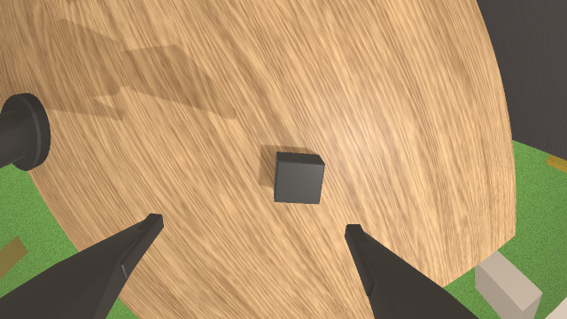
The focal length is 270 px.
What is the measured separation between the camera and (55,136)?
219 mm

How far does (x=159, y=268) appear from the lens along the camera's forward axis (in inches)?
10.69

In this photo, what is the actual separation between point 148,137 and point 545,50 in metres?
0.638

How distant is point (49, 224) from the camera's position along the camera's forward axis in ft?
4.029

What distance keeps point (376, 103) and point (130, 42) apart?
232 millimetres

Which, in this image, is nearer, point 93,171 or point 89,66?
point 89,66

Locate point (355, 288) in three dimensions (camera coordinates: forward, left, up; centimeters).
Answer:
(29.4, -8.9, -15.8)

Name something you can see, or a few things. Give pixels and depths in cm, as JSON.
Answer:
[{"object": "block", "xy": [298, 178], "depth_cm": 21.5}]

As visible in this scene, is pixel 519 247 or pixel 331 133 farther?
pixel 519 247

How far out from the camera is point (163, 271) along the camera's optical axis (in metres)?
0.273

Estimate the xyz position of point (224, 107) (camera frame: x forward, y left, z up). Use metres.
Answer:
(0.224, 0.051, 0.045)

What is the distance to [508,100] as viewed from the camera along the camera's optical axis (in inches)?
18.28

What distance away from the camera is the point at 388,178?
9.95 inches

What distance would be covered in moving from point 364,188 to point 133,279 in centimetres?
29.6

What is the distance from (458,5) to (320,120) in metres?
0.196

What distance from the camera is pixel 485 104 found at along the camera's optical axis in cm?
23.5

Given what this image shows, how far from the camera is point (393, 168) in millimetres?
250

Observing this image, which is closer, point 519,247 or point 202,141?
point 202,141
